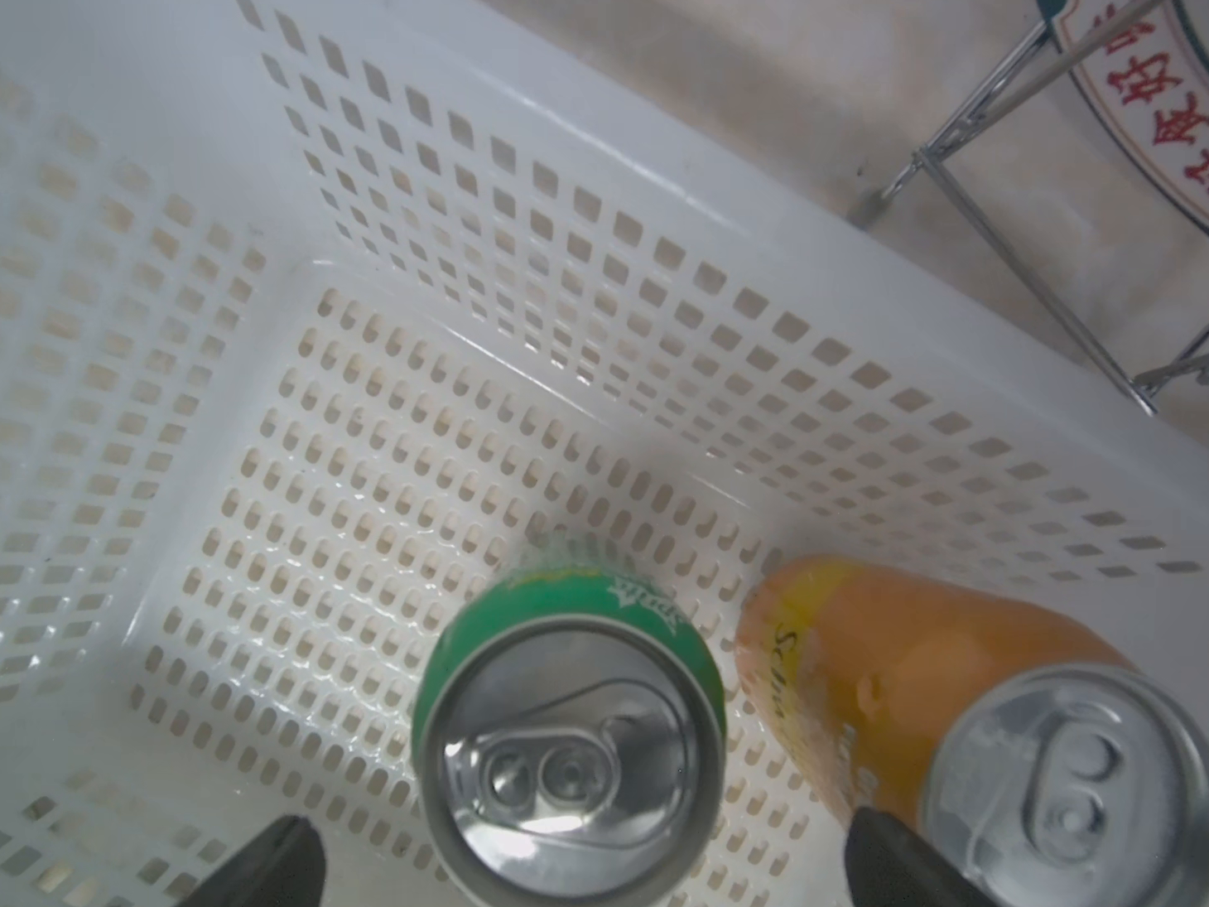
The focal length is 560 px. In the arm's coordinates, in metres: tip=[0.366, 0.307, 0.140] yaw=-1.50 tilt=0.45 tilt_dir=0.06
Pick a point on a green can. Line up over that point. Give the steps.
Green can: at (567, 749)
Going straight down, the gripper lands at: (590, 790)
Offset right in the image ≈ -0.004 m
Offset up in the image ≈ 0.007 m
Image right, in the arm's axes = (cos(yaw), sin(yaw)) = (cos(-1.50), sin(-1.50)) = (0.071, -0.997)
Image up, in the arm's axes = (-sin(yaw), cos(yaw)) = (0.997, 0.071)
Move = offset right × image right + offset up × image up = -0.004 × (0.071, -0.997) + 0.007 × (0.997, 0.071) = (0.007, 0.004) m
New position = tip + move = (0.366, 0.307) + (0.007, 0.004) = (0.373, 0.311) m
Distance to move = √(0.007² + 0.004²) = 0.008 m
Already lined up (within 0.02 m)? 0.008 < 0.02, so yes
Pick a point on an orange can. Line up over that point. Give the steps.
Orange can: at (871, 652)
Going straight down, the gripper lands at: (590, 790)
Offset right in the image ≈ 0.066 m
Offset up in the image ≈ 0.017 m
Image right, in the arm's axes = (cos(yaw), sin(yaw)) = (cos(-1.50), sin(-1.50)) = (0.071, -0.997)
Image up, in the arm's axes = (-sin(yaw), cos(yaw)) = (0.997, 0.071)
Move = offset right × image right + offset up × image up = 0.066 × (0.071, -0.997) + 0.017 × (0.997, 0.071) = (0.022, -0.065) m
New position = tip + move = (0.366, 0.307) + (0.022, -0.065) = (0.388, 0.242) m
Distance to move = √(0.022² + (-0.065)²) = 0.069 m
Already lined up (within 0.02 m)? 0.069 ≥ 0.02, so no
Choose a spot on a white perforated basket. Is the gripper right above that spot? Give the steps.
White perforated basket: at (291, 300)
Going straight down, the gripper lands at: (590, 790)
Offset right in the image ≈ -0.109 m
Offset up in the image ≈ 0.117 m
Image right, in the arm's axes = (cos(yaw), sin(yaw)) = (cos(-1.50), sin(-1.50)) = (0.071, -0.997)
Image up, in the arm's axes = (-sin(yaw), cos(yaw)) = (0.997, 0.071)
Move = offset right × image right + offset up × image up = -0.109 × (0.071, -0.997) + 0.117 × (0.997, 0.071) = (0.109, 0.117) m
New position = tip + move = (0.366, 0.307) + (0.109, 0.117) = (0.475, 0.424) m
Distance to move = √(0.109² + 0.117²) = 0.160 m
Lined up (within 0.02 m)? 0.160 ≥ 0.02, so no
